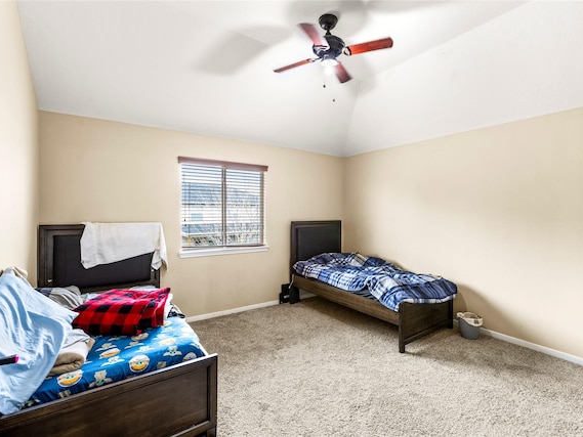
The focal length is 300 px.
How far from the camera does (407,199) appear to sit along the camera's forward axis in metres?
3.92

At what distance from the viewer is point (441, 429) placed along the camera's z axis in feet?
5.78

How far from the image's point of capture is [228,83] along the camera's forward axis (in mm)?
3114

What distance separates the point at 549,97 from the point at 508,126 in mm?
405

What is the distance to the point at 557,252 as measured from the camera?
2.62 meters

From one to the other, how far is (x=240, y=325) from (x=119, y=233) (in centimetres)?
160

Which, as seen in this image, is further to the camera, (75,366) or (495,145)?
(495,145)

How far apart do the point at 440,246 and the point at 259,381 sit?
8.36 ft

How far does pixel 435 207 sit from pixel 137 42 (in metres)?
3.45

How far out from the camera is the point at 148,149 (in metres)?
3.37

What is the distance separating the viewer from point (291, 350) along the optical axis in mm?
2816

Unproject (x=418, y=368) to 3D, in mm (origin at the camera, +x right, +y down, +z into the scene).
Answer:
(1056, 1246, 2447)

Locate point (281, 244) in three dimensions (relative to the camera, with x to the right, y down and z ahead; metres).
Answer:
(-0.14, 0.36, 4.28)

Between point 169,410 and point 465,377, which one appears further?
point 465,377

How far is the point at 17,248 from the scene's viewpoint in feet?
7.02

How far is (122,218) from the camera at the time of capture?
10.6ft

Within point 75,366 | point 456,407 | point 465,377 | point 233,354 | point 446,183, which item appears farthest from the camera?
point 446,183

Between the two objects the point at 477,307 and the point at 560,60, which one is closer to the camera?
the point at 560,60

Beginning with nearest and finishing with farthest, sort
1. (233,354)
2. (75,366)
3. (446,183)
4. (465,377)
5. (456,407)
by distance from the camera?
(75,366) < (456,407) < (465,377) < (233,354) < (446,183)

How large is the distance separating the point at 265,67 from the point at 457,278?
3.09 metres

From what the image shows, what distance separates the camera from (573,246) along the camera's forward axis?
2.53 m

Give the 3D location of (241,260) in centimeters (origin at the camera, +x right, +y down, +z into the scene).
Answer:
(-65, 55, 397)

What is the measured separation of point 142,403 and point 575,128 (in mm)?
3761
